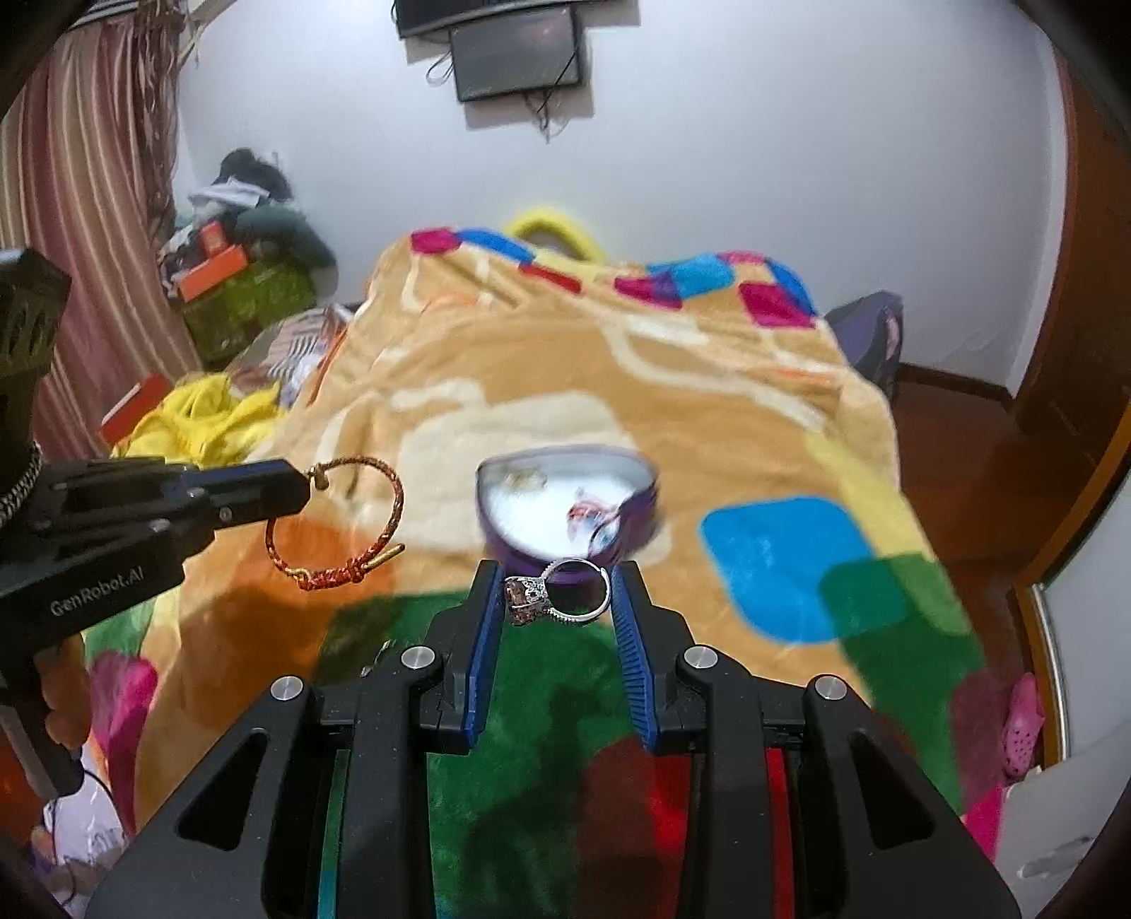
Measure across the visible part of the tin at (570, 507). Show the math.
Actual span ≈ 9.2 cm
Endpoints: (478, 517), (657, 498)
Span in the image = √((657 − 478)² + (517 − 498)²) = 180 px
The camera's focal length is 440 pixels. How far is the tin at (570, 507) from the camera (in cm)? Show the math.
Depth = focal length × actual span / span in the image = 440 × 9.2 / 180 = 22.5 cm
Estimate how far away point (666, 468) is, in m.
0.275
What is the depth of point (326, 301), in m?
1.649
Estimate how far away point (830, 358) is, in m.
0.504
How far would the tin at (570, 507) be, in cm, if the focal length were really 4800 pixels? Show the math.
Depth = focal length × actual span / span in the image = 4800 × 9.2 / 180 = 245.3 cm
